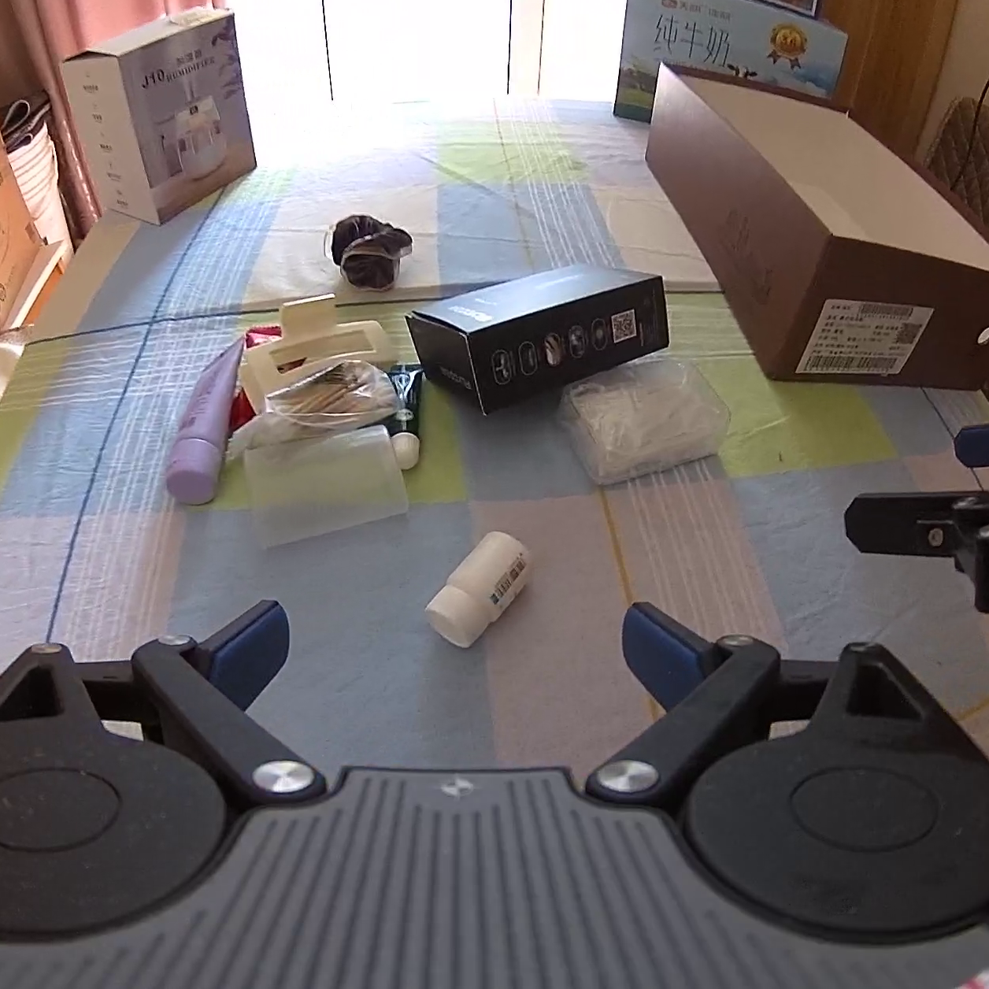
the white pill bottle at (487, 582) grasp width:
2.6 cm
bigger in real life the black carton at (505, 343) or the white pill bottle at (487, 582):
The black carton
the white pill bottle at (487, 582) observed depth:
23.5 cm
